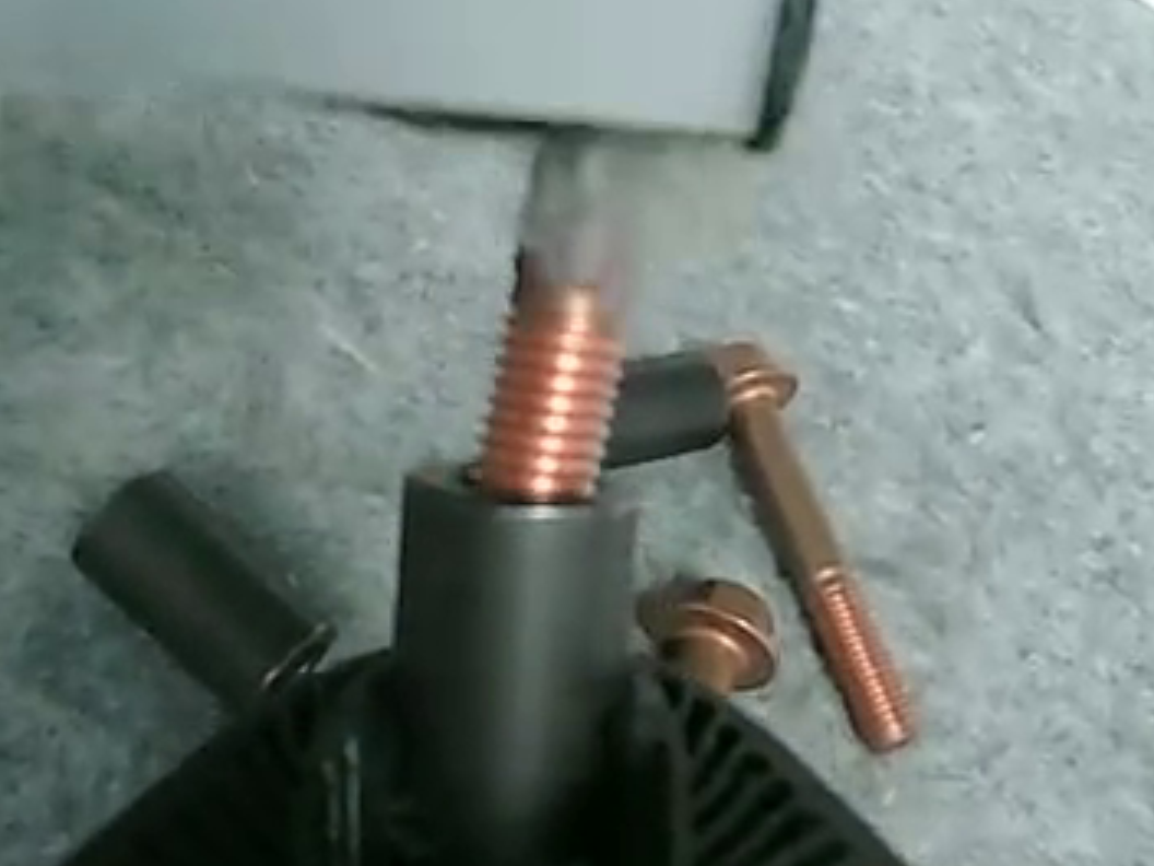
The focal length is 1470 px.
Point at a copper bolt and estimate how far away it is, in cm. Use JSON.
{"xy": [791, 516], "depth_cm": 25.1}
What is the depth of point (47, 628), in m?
0.197
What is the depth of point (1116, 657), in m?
0.270
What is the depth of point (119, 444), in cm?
21.8
